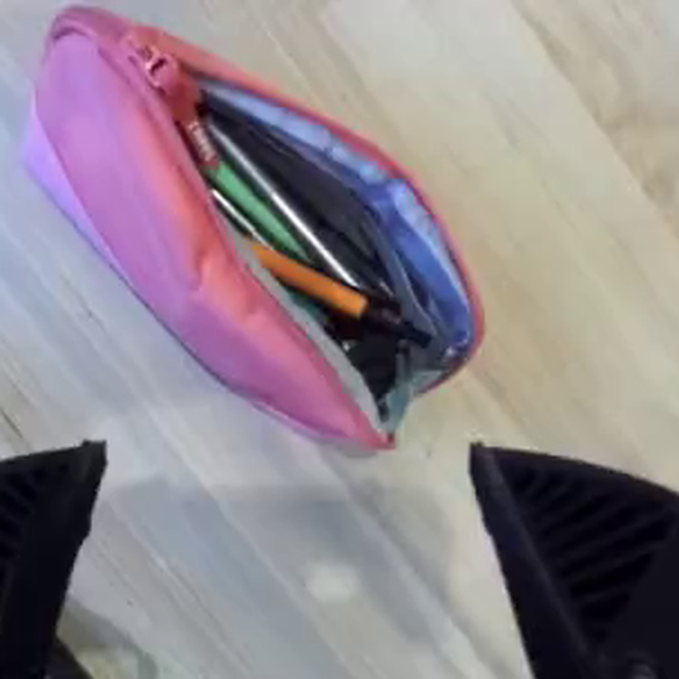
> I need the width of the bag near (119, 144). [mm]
110 millimetres
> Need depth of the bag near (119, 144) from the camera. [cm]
32.3 centimetres
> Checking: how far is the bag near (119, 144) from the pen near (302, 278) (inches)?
3.8 inches
